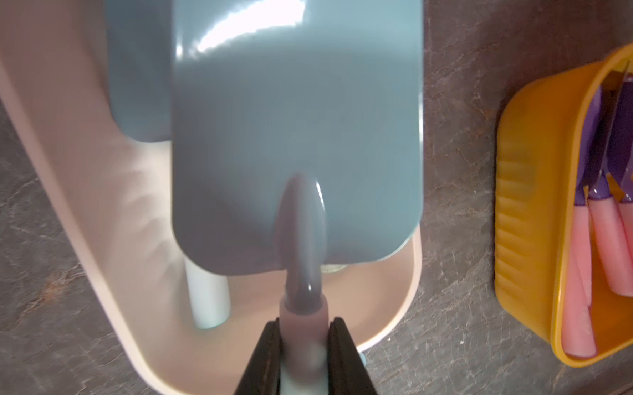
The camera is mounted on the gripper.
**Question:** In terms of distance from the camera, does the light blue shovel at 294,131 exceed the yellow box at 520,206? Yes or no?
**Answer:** no

